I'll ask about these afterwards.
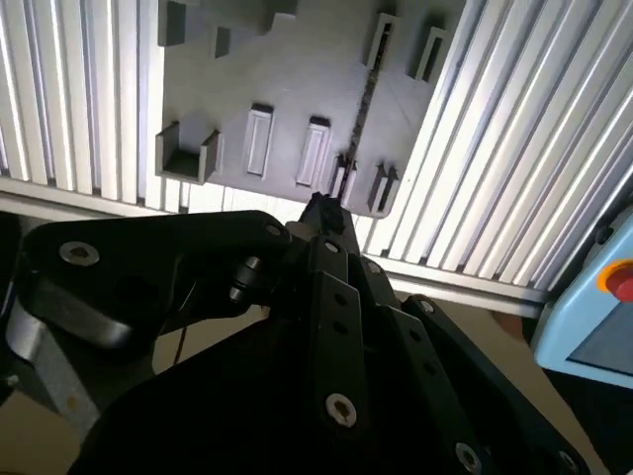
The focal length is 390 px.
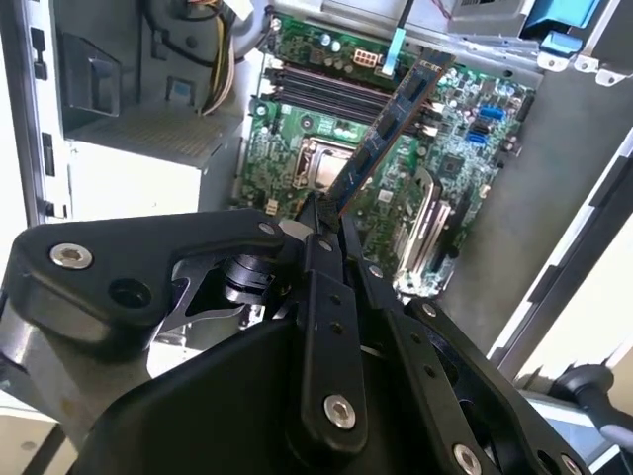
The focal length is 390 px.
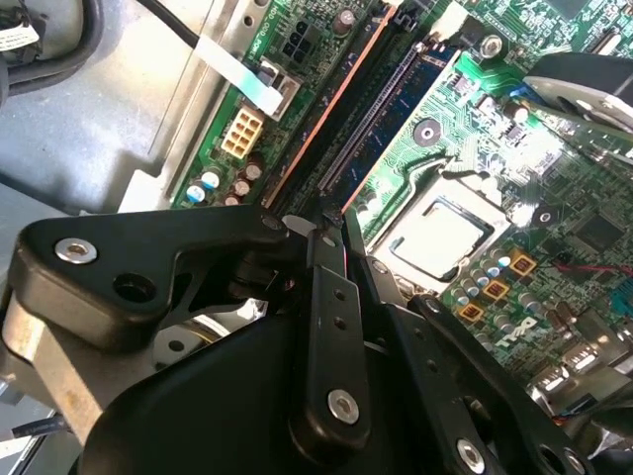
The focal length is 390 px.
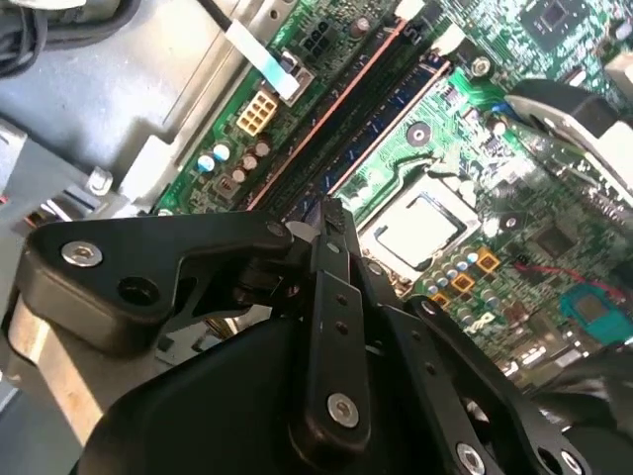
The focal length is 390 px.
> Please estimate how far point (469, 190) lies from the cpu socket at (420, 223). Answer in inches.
1.2
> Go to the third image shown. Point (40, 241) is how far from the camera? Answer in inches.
2.6
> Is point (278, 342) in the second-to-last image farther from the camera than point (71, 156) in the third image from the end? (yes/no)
No
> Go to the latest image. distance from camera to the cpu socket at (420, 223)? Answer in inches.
8.3
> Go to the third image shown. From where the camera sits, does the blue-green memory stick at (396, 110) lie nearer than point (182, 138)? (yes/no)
Yes
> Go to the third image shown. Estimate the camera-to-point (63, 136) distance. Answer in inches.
7.3
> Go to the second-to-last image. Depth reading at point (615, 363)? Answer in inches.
7.8
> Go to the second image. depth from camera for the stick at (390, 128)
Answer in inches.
6.1
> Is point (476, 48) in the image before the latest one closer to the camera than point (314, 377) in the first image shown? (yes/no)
No
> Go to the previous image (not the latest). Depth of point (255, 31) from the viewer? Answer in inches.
6.2
